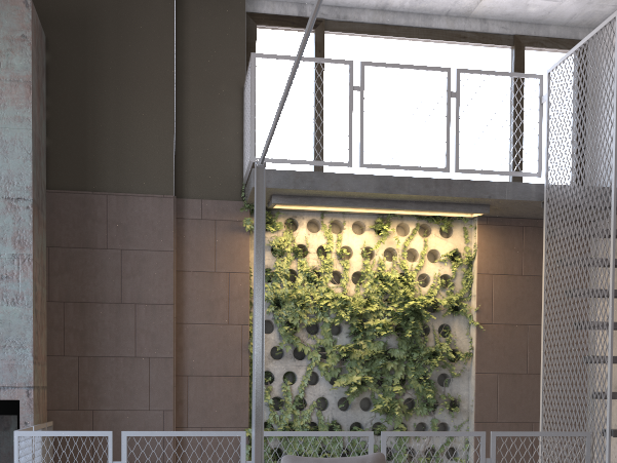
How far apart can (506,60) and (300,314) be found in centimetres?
346

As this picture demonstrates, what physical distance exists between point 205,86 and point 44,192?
1851mm

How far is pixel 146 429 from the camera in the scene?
27.5 feet

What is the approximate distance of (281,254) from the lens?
9.11m

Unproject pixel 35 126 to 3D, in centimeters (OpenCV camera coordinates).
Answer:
(-232, -86, 811)

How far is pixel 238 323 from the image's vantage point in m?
8.80

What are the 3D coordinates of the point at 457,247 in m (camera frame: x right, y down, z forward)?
(1.53, 0.17, 9.40)

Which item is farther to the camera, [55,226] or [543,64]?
[543,64]

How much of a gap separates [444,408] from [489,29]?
3.90 meters

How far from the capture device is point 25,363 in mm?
7575

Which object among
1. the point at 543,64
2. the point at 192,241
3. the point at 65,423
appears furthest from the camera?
the point at 543,64

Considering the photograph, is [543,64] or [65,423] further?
[543,64]

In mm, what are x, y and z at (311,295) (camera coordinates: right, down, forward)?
(30, 628, 9072)

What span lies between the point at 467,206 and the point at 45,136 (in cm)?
396

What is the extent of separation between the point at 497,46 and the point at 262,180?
4.89 meters

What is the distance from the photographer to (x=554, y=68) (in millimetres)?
8456

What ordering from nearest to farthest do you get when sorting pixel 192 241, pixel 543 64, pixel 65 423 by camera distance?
pixel 65 423
pixel 192 241
pixel 543 64

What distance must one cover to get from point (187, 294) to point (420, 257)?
240 cm

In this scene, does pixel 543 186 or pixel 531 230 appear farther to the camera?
pixel 531 230

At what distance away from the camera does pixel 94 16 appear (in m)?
8.99

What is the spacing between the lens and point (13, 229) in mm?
7755

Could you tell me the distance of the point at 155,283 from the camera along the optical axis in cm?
864

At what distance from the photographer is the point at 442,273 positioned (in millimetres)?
9327
